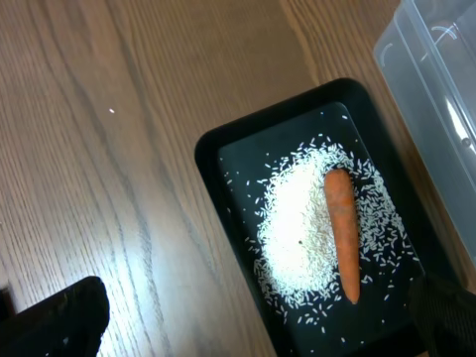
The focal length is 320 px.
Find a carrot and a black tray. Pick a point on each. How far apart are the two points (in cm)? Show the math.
Carrot: pixel (339, 189), depth: about 32.6 cm
Black tray: pixel (258, 139), depth: about 35.4 cm
Difference across the image: about 9.8 cm
Depth difference = 35.4 - 32.6 = 2.8 cm
Straight-line distance = sqrt(difference across the image^2 + depth difference^2) = sqrt(9.8^2 + 2.8^2) = 10.2 cm
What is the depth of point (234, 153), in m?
0.35
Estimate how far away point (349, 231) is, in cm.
32.5
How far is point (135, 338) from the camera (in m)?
0.32
